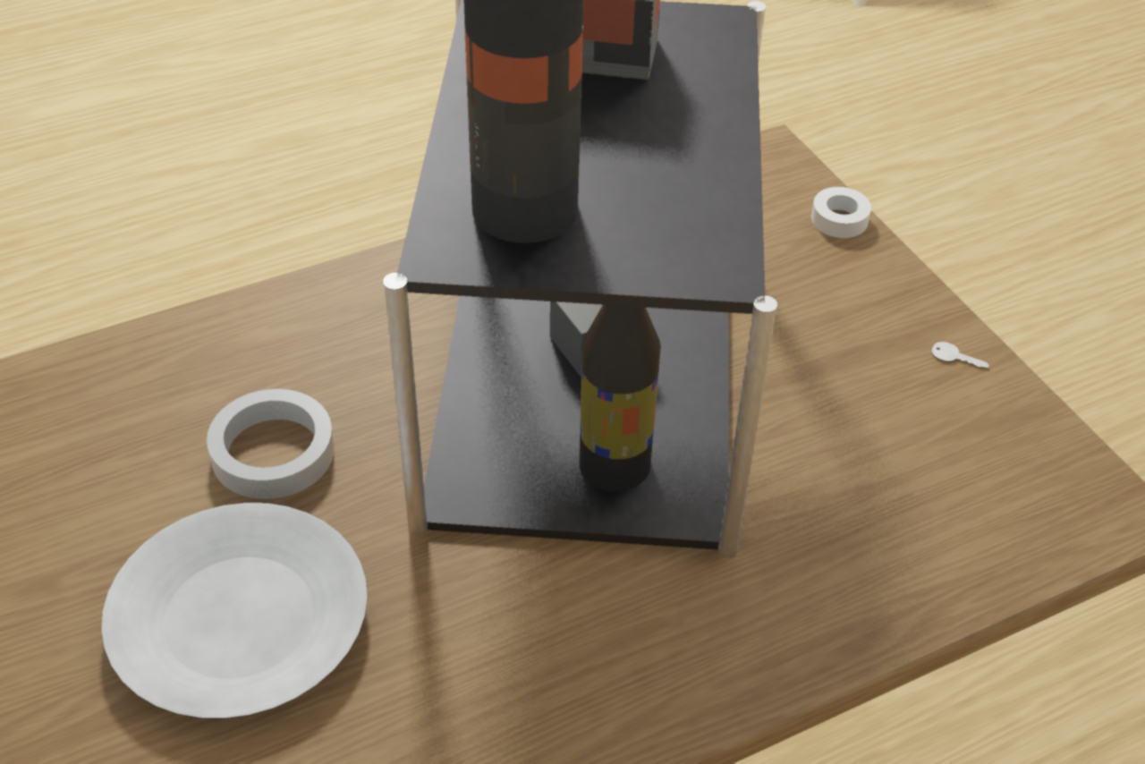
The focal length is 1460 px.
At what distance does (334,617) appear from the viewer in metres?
1.107

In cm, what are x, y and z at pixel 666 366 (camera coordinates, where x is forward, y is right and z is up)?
(130.2, 8.4, 1.4)

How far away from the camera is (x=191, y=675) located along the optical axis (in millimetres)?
1075

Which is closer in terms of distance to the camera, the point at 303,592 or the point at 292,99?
the point at 303,592

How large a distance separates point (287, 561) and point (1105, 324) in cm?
166.1

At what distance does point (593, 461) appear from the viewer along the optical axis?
1183 mm

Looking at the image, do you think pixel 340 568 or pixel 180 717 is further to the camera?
pixel 340 568

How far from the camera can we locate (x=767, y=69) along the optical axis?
287.7cm

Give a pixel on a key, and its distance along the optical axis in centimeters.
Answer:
(953, 354), 133.0 centimeters

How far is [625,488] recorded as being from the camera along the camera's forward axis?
3.933 ft

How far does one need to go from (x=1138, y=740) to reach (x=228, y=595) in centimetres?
124.6

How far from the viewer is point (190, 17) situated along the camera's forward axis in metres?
2.970

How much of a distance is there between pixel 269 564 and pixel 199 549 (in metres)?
0.057

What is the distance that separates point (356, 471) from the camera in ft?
4.013

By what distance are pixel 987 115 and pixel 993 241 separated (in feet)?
1.233

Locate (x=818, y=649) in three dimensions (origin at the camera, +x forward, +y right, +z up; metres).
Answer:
(1.108, 0.186, -0.202)

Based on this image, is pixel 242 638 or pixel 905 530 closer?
pixel 242 638

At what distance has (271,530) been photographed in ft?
3.812
